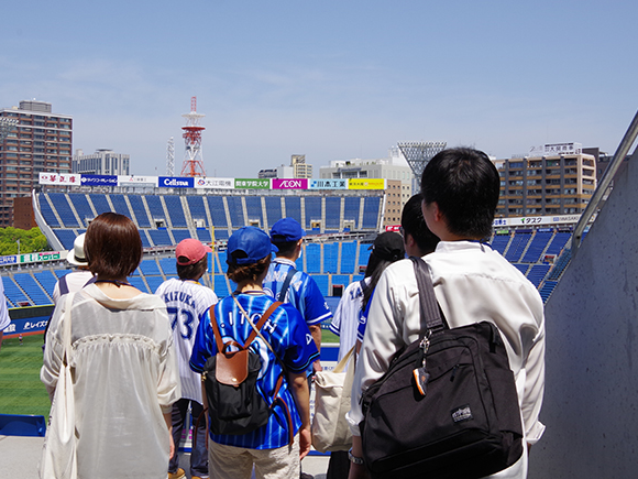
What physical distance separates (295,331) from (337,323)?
1.18 meters

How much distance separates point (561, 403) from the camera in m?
2.58

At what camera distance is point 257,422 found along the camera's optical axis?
242 cm

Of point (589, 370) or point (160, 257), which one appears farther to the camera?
point (160, 257)

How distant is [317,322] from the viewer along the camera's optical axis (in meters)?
3.41

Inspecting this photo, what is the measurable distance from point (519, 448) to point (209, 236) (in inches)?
1968

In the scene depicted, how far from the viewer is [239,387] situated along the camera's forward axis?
7.91 feet

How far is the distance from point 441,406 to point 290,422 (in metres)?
1.29

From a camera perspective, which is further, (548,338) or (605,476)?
(548,338)

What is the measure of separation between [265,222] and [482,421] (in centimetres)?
5371

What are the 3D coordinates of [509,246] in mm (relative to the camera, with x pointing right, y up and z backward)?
(14324, -477, -44817)

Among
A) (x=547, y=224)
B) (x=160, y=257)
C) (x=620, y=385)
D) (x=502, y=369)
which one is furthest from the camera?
(x=547, y=224)

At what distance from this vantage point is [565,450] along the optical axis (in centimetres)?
255

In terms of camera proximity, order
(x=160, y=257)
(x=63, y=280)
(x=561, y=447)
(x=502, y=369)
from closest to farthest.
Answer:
(x=502, y=369), (x=561, y=447), (x=63, y=280), (x=160, y=257)

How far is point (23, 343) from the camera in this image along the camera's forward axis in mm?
20724

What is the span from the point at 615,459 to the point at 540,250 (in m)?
43.9

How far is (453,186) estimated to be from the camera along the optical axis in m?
1.72

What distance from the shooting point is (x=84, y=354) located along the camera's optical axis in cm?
225

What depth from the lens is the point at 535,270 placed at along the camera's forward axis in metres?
40.1

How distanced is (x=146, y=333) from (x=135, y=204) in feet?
170

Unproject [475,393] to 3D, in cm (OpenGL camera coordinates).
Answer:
(37, -37, -142)

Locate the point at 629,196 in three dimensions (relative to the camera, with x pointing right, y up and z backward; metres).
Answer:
(1.14, 0.16, -2.22)

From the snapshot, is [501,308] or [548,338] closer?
[501,308]
